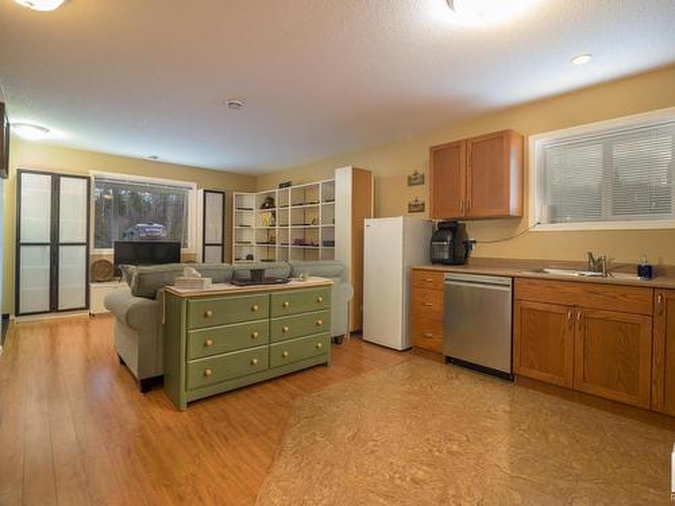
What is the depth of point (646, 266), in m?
2.621
